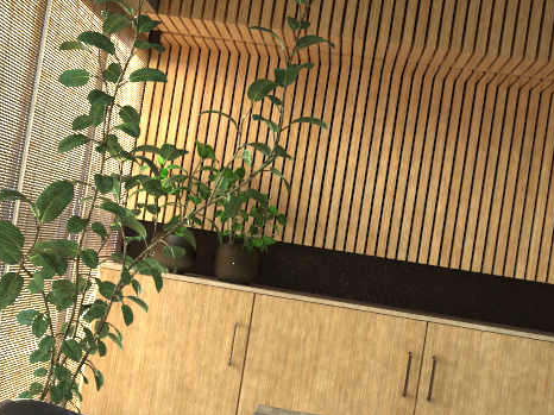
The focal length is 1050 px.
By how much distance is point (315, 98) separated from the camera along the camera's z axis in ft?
28.0

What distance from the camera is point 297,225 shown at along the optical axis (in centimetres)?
830

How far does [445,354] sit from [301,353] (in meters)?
1.01

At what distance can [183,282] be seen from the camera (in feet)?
25.3

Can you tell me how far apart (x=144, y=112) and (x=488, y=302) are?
121 inches

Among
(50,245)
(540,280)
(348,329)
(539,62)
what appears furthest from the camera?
(540,280)

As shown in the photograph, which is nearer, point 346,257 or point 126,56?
point 126,56

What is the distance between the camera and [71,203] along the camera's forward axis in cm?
704

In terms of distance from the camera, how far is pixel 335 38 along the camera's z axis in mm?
7285

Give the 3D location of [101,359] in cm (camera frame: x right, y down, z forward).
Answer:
(-130, 113, 773)

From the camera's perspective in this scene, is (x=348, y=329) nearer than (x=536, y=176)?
Yes

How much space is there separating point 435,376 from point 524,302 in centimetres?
120

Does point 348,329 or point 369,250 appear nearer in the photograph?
point 348,329

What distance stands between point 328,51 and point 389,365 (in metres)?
2.33

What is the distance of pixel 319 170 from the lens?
8309 millimetres

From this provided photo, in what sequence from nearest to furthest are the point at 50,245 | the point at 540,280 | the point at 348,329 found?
the point at 50,245, the point at 348,329, the point at 540,280

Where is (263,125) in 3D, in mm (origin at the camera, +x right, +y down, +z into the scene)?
(-111, -648, 8357)

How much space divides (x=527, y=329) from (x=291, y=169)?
2.13 m

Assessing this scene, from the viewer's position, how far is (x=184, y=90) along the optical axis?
840cm

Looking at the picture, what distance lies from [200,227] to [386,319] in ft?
5.51

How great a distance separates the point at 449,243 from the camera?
27.0 ft

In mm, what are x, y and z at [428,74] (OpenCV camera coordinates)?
(1139, -1009, 8140)

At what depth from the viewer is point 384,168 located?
828 cm
